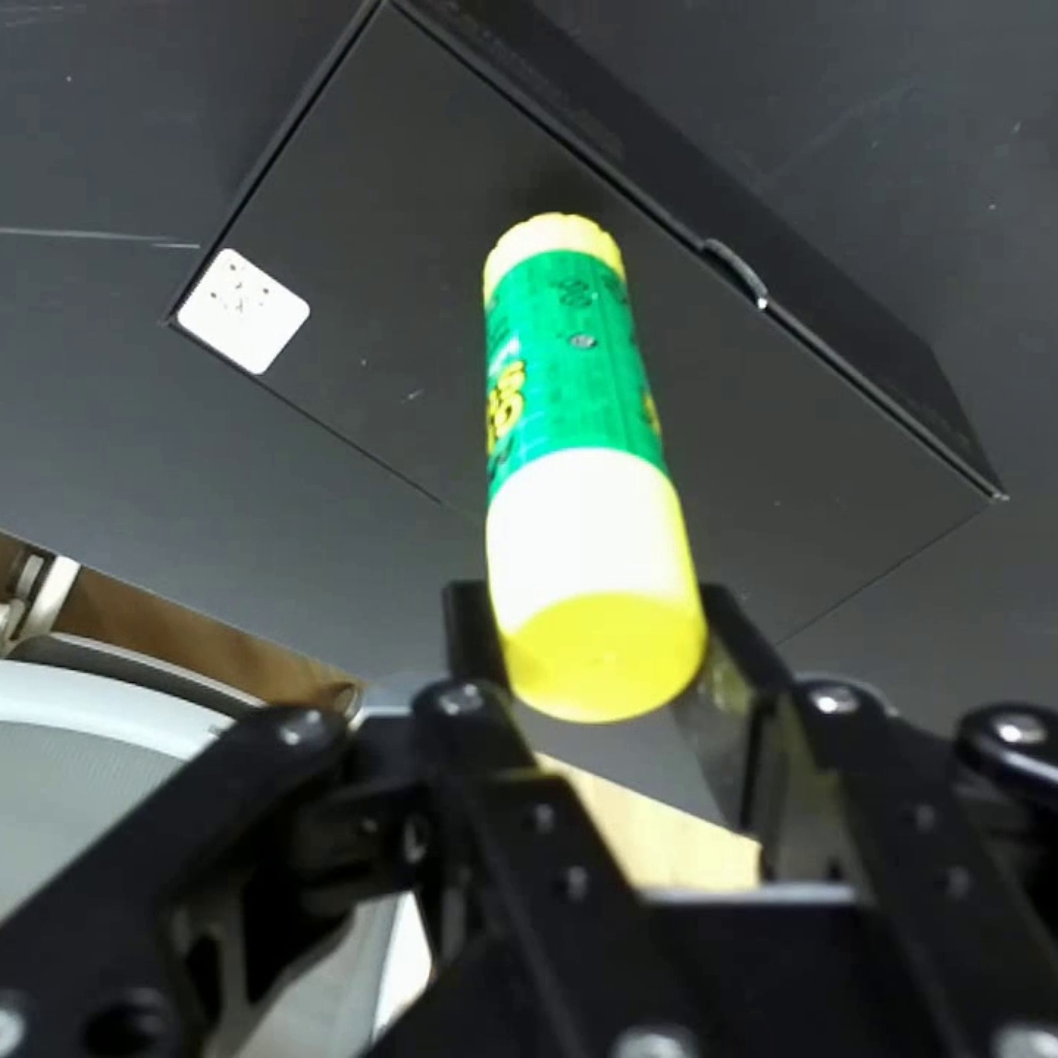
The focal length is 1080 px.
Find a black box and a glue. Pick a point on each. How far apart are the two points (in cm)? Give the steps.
Black box: pixel (362, 281), depth ≈ 25.7 cm
Glue: pixel (576, 365), depth ≈ 18.6 cm
Difference across the image ≈ 5.0 cm
Depth difference = 25.7 - 18.6 = 7.1 cm
Distance = sqrt(difference across the image^2 + depth difference^2) = sqrt(5.0^2 + 7.1^2) = 8.7 cm
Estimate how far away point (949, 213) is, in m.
0.308
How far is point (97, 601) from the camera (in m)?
1.522
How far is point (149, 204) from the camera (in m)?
0.336
